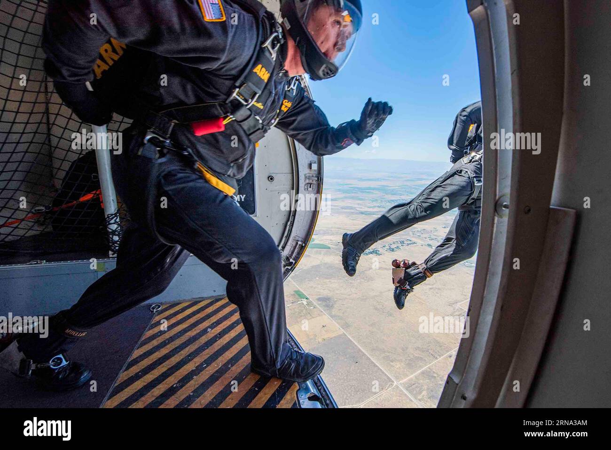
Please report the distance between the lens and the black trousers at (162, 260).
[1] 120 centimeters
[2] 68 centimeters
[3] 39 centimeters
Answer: 1
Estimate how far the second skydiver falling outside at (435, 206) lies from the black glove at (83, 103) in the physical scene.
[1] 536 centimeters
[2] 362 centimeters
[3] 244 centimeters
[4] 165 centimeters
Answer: 4
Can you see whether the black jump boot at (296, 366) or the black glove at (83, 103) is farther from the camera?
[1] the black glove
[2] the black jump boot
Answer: 2
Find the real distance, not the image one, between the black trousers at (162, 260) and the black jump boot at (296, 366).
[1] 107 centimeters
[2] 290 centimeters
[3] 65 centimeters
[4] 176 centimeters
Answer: 3
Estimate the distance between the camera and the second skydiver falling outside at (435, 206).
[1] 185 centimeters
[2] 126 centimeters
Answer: 1
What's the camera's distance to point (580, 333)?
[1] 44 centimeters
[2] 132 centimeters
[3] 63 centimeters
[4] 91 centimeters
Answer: 3
